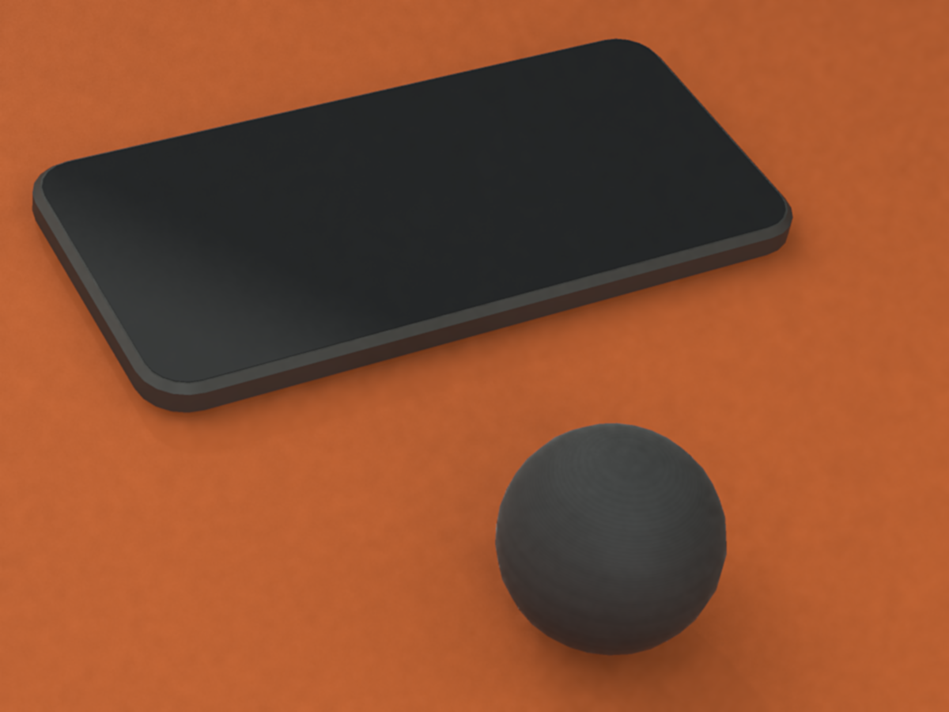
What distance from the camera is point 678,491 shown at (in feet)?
1.484

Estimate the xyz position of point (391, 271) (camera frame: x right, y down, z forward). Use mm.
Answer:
(-18, -18, 534)

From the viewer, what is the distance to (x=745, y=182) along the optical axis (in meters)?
0.571

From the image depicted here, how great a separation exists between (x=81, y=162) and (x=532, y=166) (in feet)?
0.327

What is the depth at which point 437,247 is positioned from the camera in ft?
1.778

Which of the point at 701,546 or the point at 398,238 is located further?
the point at 398,238

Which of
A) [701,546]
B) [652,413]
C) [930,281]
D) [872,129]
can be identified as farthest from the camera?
[872,129]

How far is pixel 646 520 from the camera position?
0.448 metres

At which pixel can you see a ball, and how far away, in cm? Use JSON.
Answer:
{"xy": [610, 539], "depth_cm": 44.7}

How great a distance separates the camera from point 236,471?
0.498 metres

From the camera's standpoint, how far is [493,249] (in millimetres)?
544

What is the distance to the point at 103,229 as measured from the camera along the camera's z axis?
533 millimetres

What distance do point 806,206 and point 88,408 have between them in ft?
0.579

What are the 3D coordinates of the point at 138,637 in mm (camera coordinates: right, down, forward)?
(-62, 52, 465)

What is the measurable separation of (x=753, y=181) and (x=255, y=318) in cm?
12.4

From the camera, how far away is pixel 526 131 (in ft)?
1.885

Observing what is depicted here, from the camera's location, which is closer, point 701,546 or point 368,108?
point 701,546
